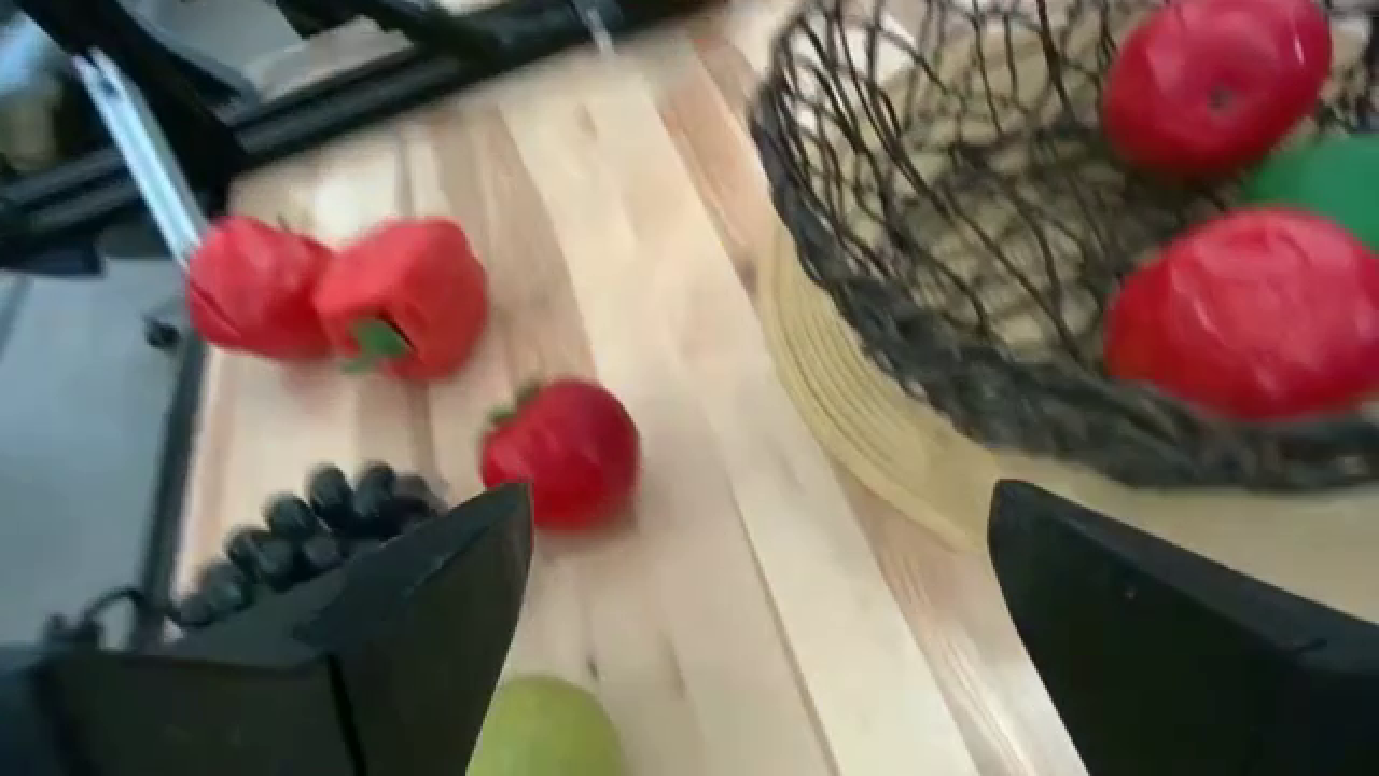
1. Reading the image from right to left, which do you come to first, the red tomato @ 1218,67 or the red pepper @ 399,292?
The red tomato.
2. Switching this landscape shot to portrait by rotating it 90 degrees to the right, is the red pepper @ 399,292 above or below the red tomato @ 1218,67?
Above.
3. Cropping slivers off the image's lower edge, which object is lost sooner, the red tomato @ 1218,67 or the red pepper @ 399,292?
The red pepper.
4. To slide the basket @ 974,223 away from the centre of the photo, which side of it should you push on, right or left?
Left.
